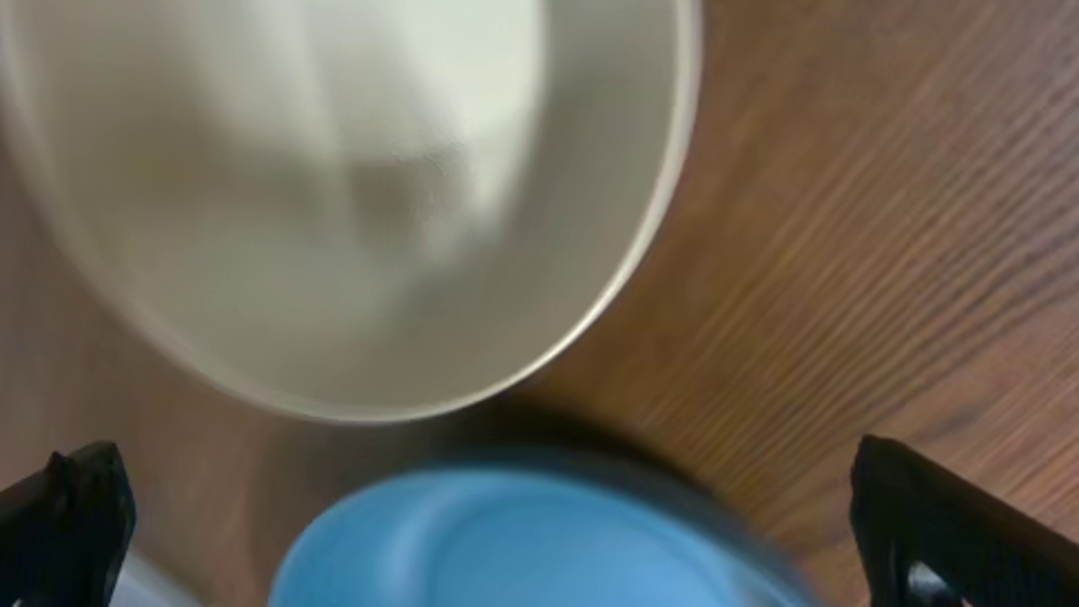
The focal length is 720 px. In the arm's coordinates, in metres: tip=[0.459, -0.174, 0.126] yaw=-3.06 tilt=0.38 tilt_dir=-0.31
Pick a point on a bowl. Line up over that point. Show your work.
Bowl: at (340, 25)
Where the gripper would land: (600, 273)
Error right in the picture: about -0.095 m
Error up in the picture: about 0.055 m
Picture right, in the arm's axes = (cos(yaw), sin(yaw)) = (cos(-3.06), sin(-3.06)) = (-0.997, -0.082)
Picture up, in the arm's axes = (-sin(yaw), cos(yaw)) = (0.082, -0.997)
Move = error right * picture right + error up * picture up = -0.095 * (-0.997, -0.082) + 0.055 * (0.082, -0.997) = (0.099, -0.047) m
Target = tip + move = (0.459, -0.174) + (0.099, -0.047) = (0.558, -0.221) m
Distance to move = sqrt(0.099^2 + (-0.047)^2) = 0.110 m
Already lined up (within 0.02 m)? 0.110 >= 0.02, so no
